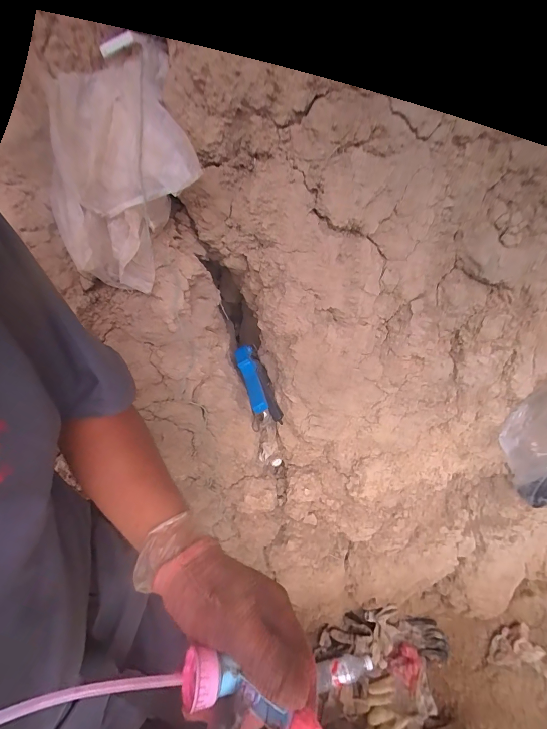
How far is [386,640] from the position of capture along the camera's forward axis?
0.91 m

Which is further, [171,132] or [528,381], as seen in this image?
[528,381]

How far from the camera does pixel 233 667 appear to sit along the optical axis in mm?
209

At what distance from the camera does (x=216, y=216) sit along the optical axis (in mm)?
417

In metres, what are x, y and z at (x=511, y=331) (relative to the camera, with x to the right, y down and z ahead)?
(0.401, -0.055, 0.534)

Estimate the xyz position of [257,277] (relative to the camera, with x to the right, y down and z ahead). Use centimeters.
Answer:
(-2.3, -12.9, 46.9)

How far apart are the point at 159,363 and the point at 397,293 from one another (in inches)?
14.88

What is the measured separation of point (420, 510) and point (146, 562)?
655 millimetres

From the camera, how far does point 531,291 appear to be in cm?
51.3

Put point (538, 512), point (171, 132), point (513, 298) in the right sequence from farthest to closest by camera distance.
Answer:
point (538, 512) → point (513, 298) → point (171, 132)

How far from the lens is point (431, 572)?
790mm

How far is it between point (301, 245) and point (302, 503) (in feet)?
1.66

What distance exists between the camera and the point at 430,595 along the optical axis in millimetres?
959

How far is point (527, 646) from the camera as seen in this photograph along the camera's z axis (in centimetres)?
94.1

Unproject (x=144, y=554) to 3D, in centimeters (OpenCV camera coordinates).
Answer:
(-10.5, 15.5, 25.8)

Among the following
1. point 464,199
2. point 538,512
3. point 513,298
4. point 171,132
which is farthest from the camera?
point 538,512

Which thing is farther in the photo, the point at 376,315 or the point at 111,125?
the point at 376,315

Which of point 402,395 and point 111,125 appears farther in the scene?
point 402,395

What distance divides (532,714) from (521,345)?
107.4 cm

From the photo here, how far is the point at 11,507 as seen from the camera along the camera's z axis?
0.702 ft

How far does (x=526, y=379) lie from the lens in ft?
1.89

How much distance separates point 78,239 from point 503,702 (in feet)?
4.87

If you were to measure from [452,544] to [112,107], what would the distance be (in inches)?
40.81
